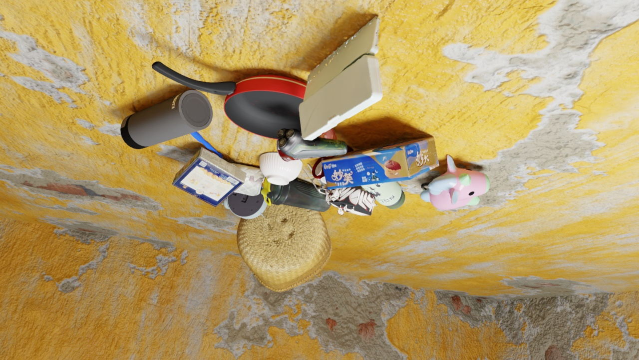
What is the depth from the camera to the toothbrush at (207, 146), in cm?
118.2
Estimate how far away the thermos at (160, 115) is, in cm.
100.1
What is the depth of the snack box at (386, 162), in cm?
99.8
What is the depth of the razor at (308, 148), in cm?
93.4
